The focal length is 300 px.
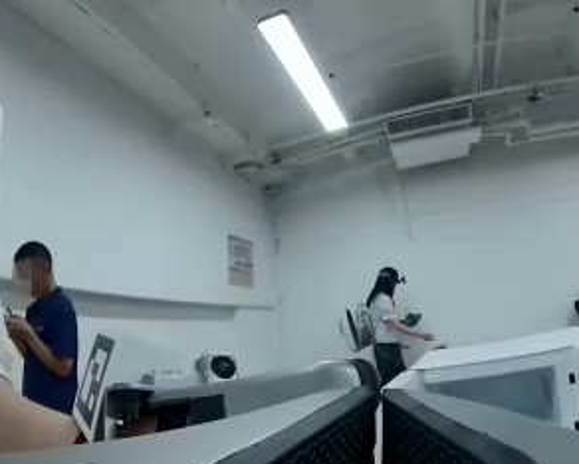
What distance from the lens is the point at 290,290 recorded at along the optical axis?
12.301ft

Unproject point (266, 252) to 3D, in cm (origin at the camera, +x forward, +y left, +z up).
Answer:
(381.8, 28.9, -25.8)

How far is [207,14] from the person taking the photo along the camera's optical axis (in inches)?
80.40

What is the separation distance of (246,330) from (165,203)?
5.118 feet

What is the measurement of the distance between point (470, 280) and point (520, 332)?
0.769 m

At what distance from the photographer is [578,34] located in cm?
181.3

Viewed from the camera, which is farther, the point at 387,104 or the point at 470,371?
the point at 387,104

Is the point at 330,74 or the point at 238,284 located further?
the point at 238,284

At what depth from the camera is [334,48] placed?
2.401m

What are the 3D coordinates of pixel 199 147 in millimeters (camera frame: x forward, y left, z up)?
(3113, 943, 854)

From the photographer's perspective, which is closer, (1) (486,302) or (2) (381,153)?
(1) (486,302)

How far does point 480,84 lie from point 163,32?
9.421ft

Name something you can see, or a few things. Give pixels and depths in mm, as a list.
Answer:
- microwave [536,383]: 557 mm

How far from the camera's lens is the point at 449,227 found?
297.3 centimetres

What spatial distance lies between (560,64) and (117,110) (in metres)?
4.439

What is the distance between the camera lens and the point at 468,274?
2.750m

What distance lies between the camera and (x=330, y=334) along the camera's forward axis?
11.015ft

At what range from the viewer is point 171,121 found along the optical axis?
110.88 inches
